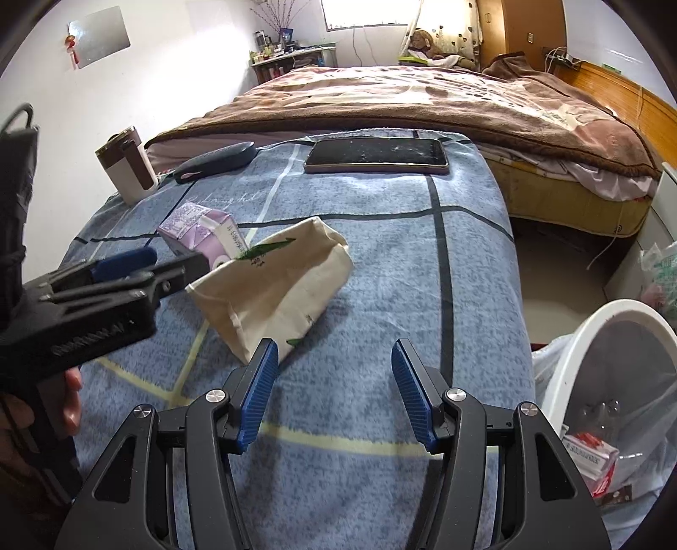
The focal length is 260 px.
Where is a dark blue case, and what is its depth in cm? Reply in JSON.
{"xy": [216, 163], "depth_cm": 31.6}
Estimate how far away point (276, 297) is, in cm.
14.4
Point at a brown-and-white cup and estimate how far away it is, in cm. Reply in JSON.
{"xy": [127, 169], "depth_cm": 29.2}
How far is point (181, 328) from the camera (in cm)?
16.9
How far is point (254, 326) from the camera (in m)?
0.139
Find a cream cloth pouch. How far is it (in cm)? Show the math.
Position in the image: (275, 284)
Edge pixels: (218, 333), (348, 250)
Size in the image = sqrt((348 - 218)**2 + (333 - 250)**2) = 154 px
Actual size ~ 8.8 cm
Depth = focal length * actual size / size in the image = 260 * 8.8 / 154 = 14.9 cm
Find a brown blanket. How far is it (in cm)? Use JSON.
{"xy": [423, 97], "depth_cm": 66.4}
